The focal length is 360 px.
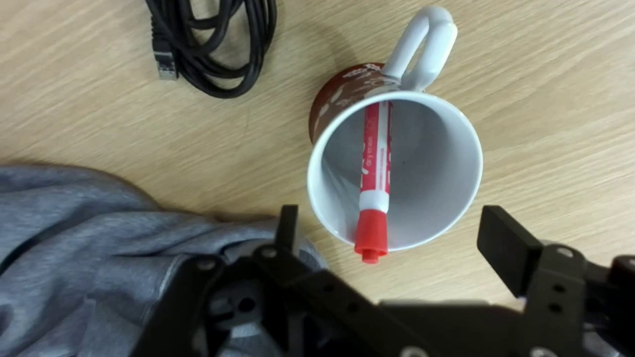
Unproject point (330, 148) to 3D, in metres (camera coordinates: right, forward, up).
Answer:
(0.007, 0.265, 0.023)

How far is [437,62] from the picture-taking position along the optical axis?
164 millimetres

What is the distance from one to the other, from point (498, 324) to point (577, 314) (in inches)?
0.67

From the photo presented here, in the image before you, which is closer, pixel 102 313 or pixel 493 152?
pixel 102 313

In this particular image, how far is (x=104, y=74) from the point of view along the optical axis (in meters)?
0.24

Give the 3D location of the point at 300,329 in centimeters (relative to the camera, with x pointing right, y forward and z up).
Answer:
(-0.5, 10.0, -4.1)

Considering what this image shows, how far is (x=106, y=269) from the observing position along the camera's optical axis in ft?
0.80

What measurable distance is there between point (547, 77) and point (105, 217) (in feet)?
1.06

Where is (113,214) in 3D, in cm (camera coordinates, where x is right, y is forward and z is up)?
(-14.3, 25.2, -2.5)

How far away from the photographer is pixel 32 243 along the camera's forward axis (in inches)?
9.71

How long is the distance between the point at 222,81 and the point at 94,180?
117 millimetres

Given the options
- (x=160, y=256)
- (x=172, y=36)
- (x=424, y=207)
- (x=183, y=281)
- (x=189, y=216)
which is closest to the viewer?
(x=183, y=281)

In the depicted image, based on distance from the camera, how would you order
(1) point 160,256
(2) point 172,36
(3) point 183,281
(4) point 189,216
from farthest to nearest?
1. (4) point 189,216
2. (1) point 160,256
3. (2) point 172,36
4. (3) point 183,281

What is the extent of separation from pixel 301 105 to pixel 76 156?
17.1 centimetres

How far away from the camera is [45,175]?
257 mm

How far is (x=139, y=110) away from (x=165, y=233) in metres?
0.09

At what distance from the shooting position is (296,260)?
11.4cm

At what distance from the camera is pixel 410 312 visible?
0.305ft

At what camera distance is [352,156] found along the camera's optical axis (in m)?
0.27

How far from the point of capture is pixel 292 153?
0.27 meters

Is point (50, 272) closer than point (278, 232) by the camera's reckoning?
No

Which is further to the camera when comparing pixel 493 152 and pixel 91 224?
pixel 493 152

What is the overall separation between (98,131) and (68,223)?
0.223 ft
